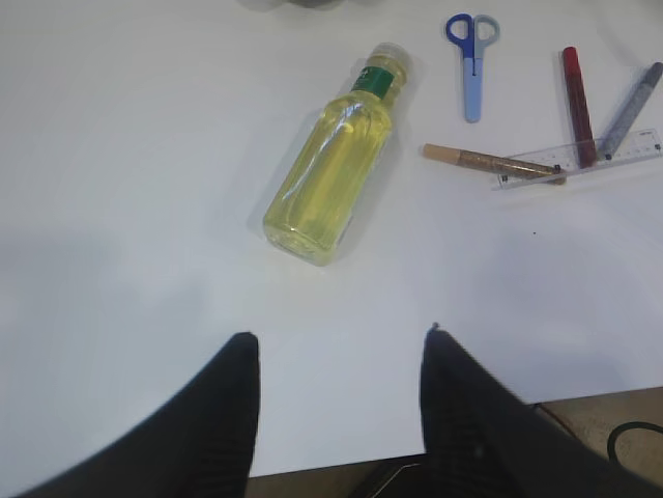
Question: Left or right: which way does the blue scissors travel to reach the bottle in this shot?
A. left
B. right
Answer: A

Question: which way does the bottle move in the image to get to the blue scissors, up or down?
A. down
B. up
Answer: B

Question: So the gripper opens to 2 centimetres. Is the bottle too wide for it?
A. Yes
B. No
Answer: A

